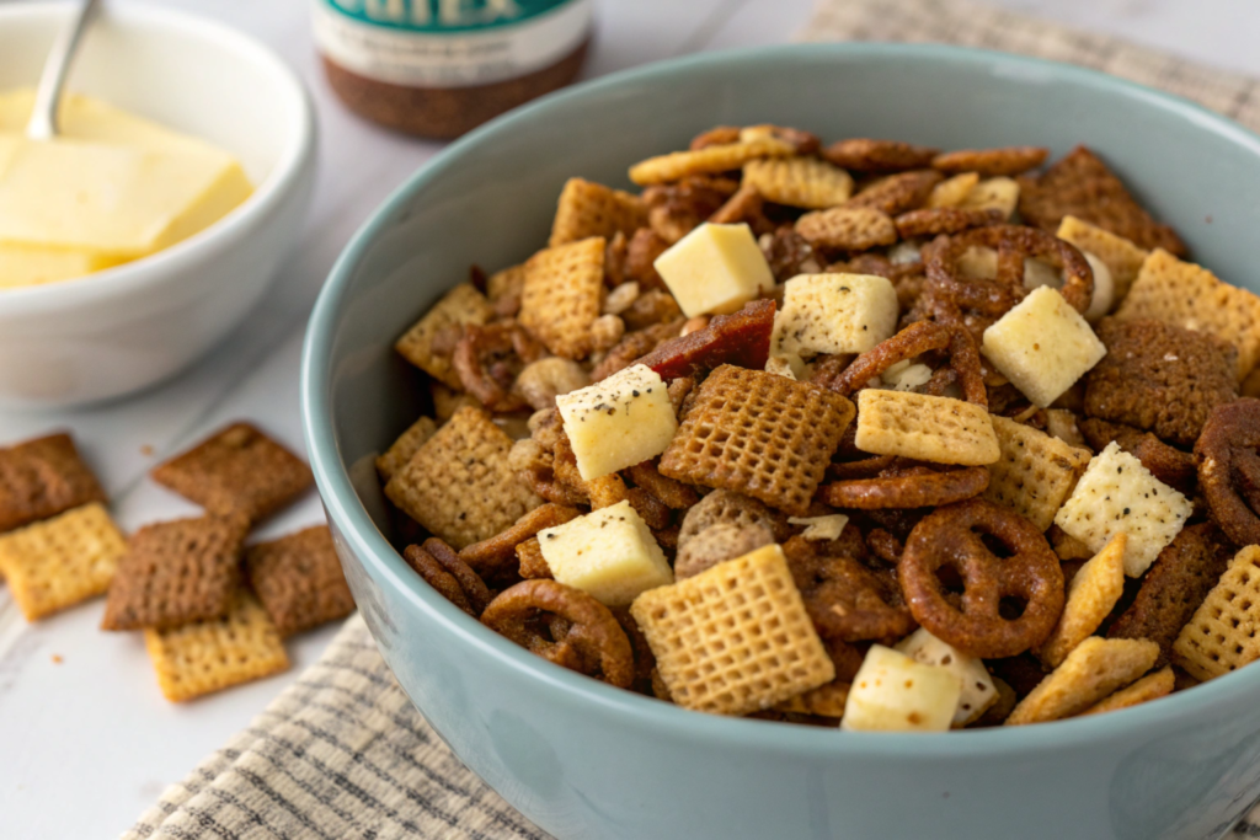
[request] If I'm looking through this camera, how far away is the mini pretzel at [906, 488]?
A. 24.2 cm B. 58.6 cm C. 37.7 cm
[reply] A
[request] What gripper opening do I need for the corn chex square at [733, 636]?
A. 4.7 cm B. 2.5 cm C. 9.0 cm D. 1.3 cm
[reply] B
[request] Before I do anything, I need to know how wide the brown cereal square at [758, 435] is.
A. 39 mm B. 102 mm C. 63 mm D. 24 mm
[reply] D
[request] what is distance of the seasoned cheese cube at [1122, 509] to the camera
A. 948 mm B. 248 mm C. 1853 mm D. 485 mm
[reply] B
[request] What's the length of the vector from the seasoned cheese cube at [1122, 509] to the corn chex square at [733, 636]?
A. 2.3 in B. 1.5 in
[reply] A
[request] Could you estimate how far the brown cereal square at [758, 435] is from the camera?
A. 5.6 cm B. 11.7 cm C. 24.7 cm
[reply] C
